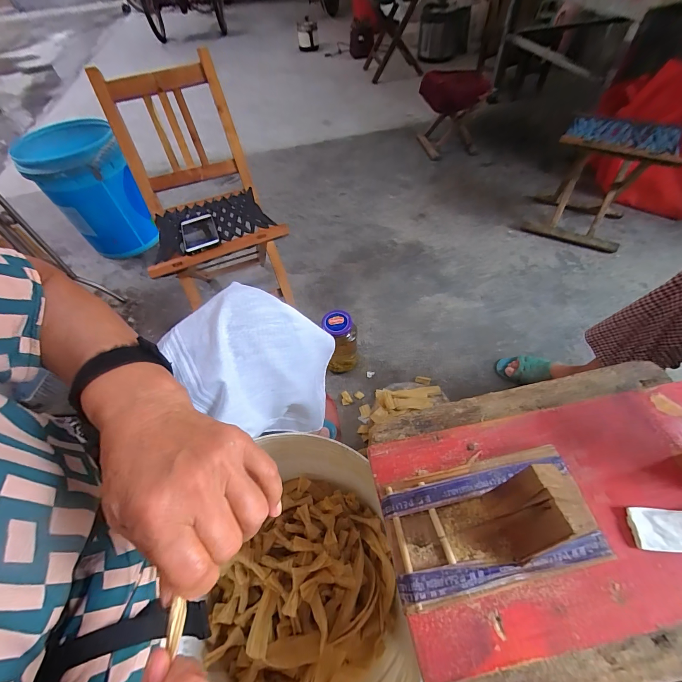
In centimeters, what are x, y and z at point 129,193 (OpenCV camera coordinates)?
(-69.0, -48.1, 104.9)

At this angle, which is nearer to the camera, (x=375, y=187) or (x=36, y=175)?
(x=36, y=175)

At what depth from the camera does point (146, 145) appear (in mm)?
824

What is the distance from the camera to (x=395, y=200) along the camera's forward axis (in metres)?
1.376

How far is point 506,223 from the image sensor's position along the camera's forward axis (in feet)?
3.969

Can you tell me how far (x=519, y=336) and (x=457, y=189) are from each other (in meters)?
0.746

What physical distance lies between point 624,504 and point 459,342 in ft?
2.156

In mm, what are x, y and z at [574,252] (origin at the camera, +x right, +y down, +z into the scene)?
(810, -306, 1115)

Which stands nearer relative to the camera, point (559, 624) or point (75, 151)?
point (559, 624)

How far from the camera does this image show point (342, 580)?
436mm

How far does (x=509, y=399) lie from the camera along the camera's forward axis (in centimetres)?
34.9

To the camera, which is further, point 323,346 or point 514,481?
point 323,346

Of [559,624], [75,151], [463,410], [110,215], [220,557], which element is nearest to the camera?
[220,557]

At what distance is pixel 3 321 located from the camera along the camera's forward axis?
23.3 cm

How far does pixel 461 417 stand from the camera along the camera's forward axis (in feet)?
1.115

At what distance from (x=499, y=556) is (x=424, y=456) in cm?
9.2

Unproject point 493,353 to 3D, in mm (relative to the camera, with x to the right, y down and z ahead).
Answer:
(420, 35, 887)

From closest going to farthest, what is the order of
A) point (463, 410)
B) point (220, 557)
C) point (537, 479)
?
point (220, 557) → point (537, 479) → point (463, 410)

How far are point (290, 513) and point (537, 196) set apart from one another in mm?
1461

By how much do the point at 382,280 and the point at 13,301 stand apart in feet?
3.049

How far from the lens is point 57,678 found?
0.223 metres

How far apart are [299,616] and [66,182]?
1218 millimetres

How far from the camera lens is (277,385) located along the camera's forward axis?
1.482 feet
